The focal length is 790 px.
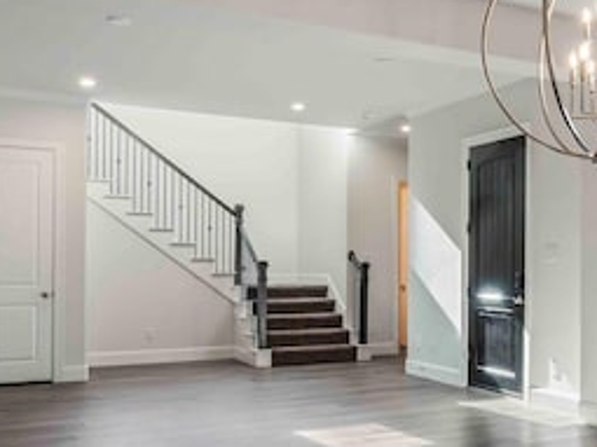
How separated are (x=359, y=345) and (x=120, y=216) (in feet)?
10.6

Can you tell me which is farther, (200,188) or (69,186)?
(200,188)

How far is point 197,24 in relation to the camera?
15.9 feet

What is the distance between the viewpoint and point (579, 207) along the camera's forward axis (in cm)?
581

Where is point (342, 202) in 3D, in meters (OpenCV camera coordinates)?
(0.63, -0.28, 10.54)

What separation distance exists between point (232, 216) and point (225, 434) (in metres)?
5.19

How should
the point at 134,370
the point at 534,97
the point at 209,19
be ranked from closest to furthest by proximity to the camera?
the point at 209,19
the point at 534,97
the point at 134,370

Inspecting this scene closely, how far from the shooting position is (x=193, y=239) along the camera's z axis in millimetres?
10467

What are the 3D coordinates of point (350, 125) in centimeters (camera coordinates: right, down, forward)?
(66, -119, 959)

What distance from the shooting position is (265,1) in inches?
177

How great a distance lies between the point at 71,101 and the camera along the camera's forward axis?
27.3 ft

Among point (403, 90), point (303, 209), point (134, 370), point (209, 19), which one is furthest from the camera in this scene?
point (303, 209)

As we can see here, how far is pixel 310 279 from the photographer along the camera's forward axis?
10840 mm

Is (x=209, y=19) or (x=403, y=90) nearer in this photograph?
(x=209, y=19)

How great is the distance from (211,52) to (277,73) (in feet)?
2.56

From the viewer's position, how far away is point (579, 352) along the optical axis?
579 centimetres

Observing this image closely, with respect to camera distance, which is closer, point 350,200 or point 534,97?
point 534,97

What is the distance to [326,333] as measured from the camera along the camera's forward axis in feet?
31.9

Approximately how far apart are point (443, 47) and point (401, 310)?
19.5 feet

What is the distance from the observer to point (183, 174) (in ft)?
33.9

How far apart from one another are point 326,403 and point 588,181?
288 cm

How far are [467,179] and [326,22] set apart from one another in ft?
10.6

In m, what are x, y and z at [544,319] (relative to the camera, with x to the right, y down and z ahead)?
(2.03, 0.79, 6.24)
